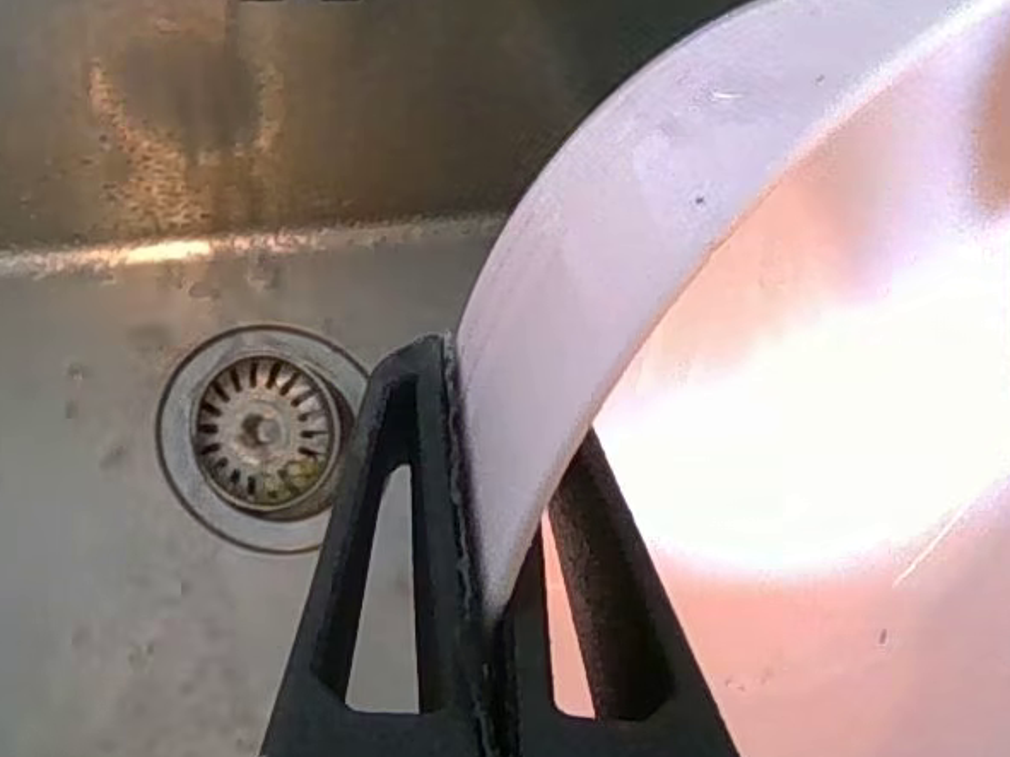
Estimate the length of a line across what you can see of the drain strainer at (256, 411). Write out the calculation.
Actual size ≈ 11.1 cm
Opposite edges: (222, 535), (281, 327)
Size in pixels = √((281 - 222)² + (535 - 327)²) = 216 px
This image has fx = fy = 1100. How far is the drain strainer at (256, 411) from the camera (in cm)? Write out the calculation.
Depth = focal length × actual size / size in pixels = 1100 × 11.1 / 216 = 56.5 cm
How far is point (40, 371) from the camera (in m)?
0.523
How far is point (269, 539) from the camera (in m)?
0.532
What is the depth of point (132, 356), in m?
0.538
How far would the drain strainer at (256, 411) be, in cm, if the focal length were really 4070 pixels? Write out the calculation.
Depth = focal length × actual size / size in pixels = 4070 × 11.1 / 216 = 209.2 cm
